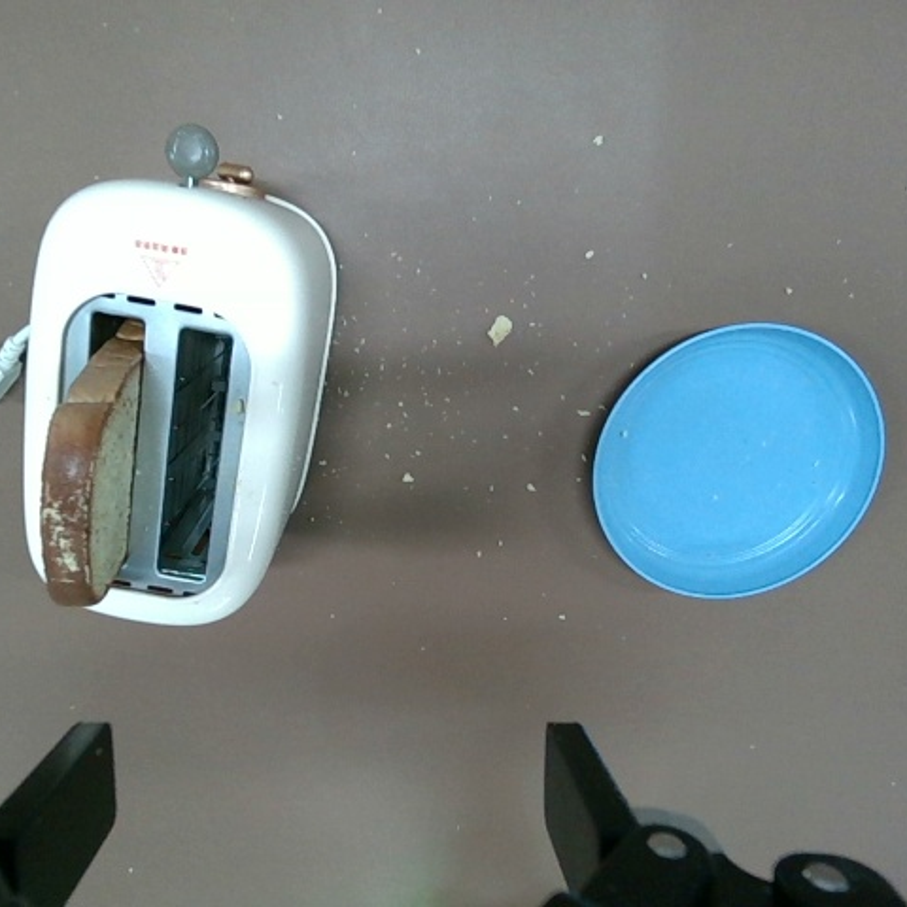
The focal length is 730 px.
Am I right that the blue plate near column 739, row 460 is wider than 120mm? Yep.
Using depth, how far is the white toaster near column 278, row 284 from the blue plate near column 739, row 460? They're about 363mm apart.
